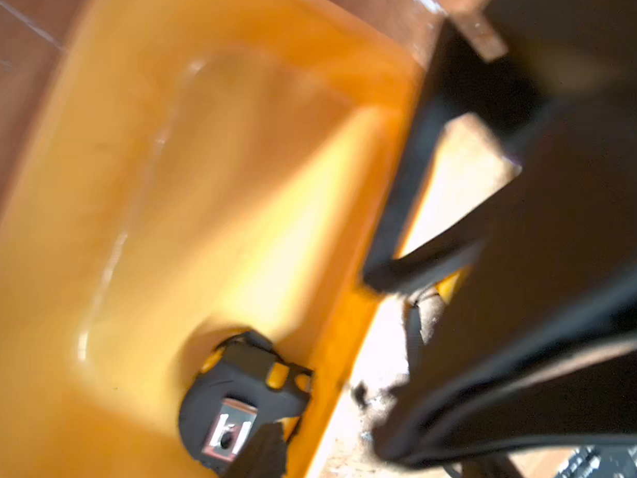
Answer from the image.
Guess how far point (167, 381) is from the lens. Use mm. 232 millimeters
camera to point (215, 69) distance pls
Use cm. 21.9 centimeters
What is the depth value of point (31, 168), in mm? 171 millimeters
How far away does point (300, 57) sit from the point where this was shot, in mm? 207 millimeters
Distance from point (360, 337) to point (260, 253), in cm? 8.2 centimeters
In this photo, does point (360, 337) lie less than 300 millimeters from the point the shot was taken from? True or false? True
